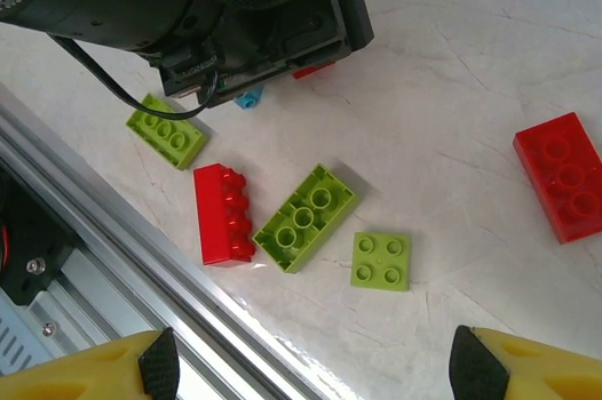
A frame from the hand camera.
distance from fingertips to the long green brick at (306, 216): 190 millimetres.
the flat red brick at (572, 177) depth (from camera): 234 millimetres.
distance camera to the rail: 339 millimetres.
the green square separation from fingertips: 169 millimetres.
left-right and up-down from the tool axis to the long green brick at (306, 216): Left by 2 millimetres, down by 71 millimetres.
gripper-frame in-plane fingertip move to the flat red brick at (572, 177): Right by 138 millimetres, down by 28 millimetres.
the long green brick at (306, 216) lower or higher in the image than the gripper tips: Higher.
